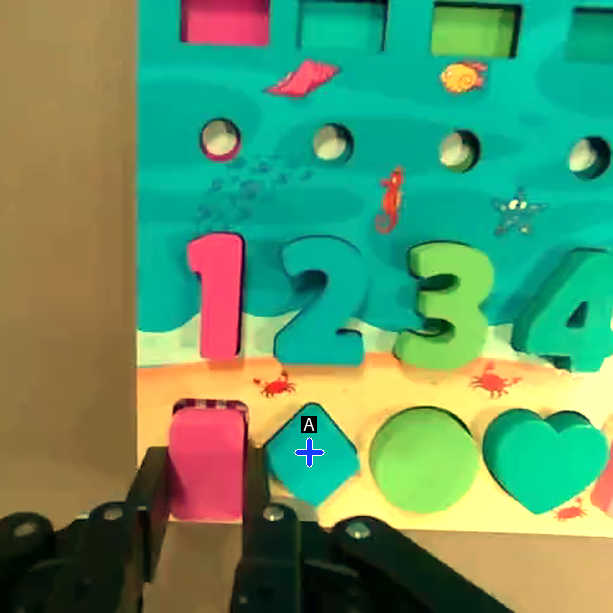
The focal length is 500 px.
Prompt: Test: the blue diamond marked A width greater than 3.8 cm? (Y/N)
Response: N

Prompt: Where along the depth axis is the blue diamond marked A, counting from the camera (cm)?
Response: 15.5 cm

